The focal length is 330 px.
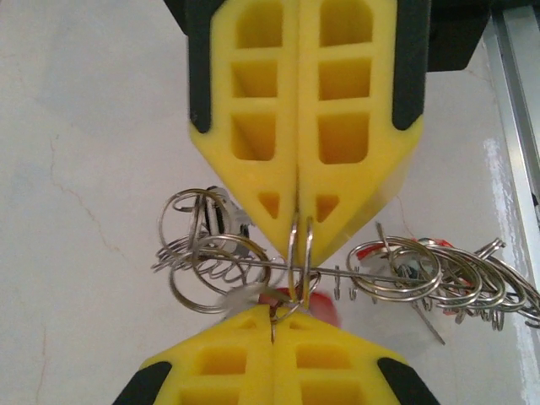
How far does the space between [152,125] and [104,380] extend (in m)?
0.257

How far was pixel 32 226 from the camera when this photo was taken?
1.247 feet

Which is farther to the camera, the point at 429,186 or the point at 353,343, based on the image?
the point at 429,186

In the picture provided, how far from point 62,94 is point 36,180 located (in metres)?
0.125

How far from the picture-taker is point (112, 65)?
0.426m

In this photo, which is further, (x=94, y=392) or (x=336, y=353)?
(x=94, y=392)

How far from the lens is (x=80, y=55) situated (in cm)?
45.4

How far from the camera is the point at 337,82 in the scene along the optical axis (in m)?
0.072

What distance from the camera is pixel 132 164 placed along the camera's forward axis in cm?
36.1

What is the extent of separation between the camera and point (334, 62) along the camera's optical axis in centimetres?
6.7

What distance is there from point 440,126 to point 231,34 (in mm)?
246

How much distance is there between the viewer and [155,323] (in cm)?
29.4

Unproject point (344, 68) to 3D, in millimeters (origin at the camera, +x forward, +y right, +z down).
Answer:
(68, 15, -28)

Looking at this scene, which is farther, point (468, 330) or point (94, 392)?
point (94, 392)

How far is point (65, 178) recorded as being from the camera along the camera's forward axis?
38.8cm

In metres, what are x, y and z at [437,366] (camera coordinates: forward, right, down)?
(0.219, 0.112, 0.110)

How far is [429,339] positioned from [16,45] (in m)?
0.673

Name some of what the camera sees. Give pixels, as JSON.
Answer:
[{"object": "keyring", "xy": [299, 267]}, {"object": "wire", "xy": [354, 274]}]
